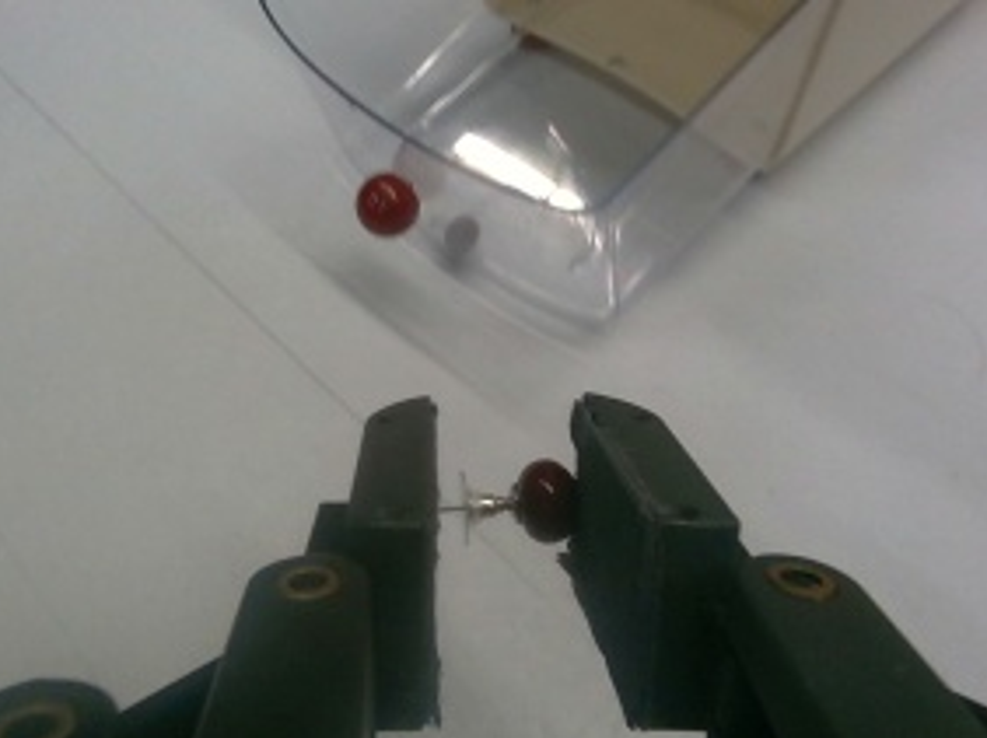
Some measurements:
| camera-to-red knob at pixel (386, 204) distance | 8 inches |
